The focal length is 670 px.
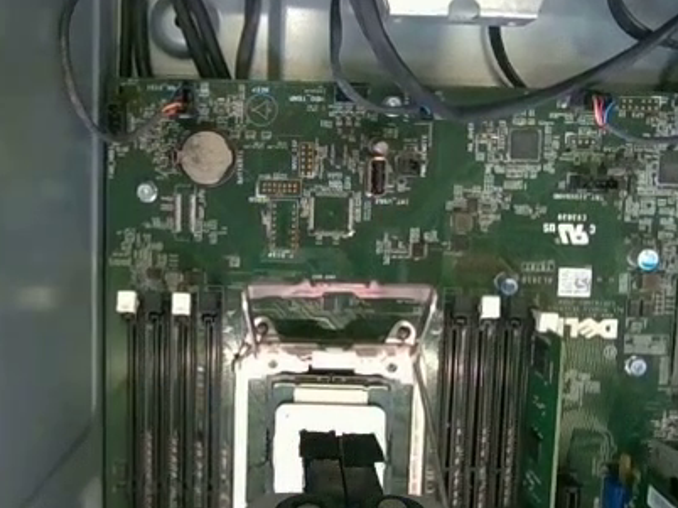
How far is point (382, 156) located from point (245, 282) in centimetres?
7.4

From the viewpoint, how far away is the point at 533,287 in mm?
272

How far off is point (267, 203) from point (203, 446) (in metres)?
0.102

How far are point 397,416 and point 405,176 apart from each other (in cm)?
9.5

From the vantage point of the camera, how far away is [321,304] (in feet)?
0.883

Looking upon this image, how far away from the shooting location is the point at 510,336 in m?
0.271

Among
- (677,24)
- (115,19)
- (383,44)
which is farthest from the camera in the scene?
(115,19)

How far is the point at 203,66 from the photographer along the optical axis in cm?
26.3

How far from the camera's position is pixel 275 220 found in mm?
264

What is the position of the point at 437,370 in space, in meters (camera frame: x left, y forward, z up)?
(-0.039, 0.274, -0.046)

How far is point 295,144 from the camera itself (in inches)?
10.22

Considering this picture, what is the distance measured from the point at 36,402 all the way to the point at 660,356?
235 millimetres

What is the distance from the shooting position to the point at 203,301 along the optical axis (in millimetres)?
249

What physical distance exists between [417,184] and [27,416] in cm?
16.0

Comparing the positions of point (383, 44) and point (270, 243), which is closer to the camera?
point (383, 44)

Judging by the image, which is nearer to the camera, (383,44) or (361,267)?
(383,44)

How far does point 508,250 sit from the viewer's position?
0.269m

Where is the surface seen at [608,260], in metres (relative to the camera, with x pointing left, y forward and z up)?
(-0.107, 0.271, -0.002)

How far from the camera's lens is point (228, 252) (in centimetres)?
26.5

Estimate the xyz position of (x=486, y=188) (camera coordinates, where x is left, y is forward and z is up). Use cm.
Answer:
(-5.8, 26.5, 2.6)

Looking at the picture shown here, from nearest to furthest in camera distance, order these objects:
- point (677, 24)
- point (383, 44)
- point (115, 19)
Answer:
point (383, 44) < point (677, 24) < point (115, 19)

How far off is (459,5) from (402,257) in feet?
0.379

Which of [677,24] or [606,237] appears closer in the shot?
[677,24]
